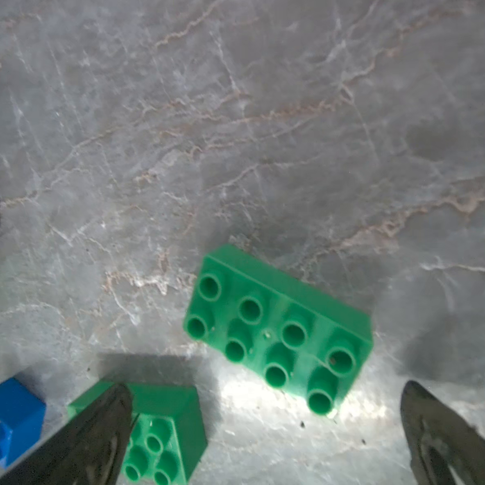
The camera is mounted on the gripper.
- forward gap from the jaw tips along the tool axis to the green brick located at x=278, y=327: 9 mm
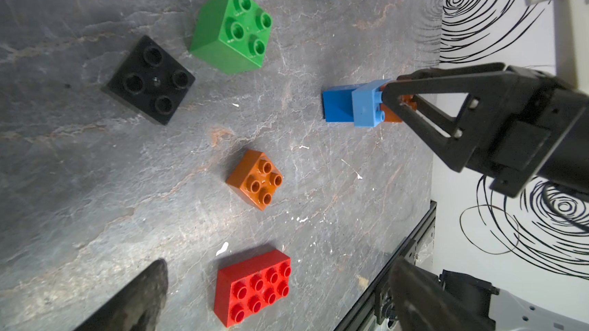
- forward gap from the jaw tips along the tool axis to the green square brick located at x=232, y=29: 72 mm
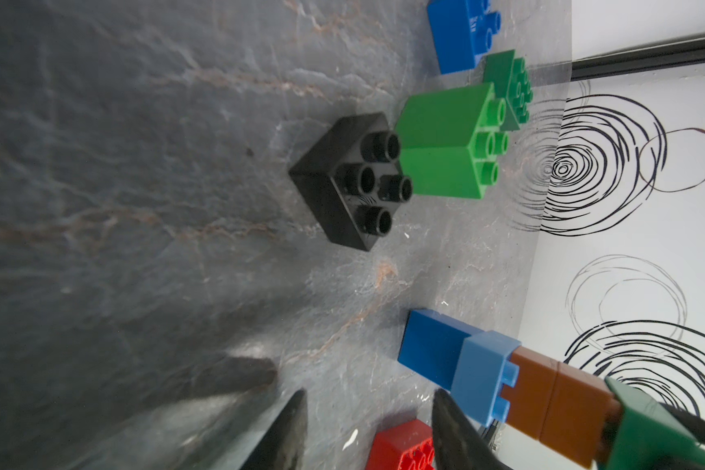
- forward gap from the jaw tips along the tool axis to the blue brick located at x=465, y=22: 98 mm
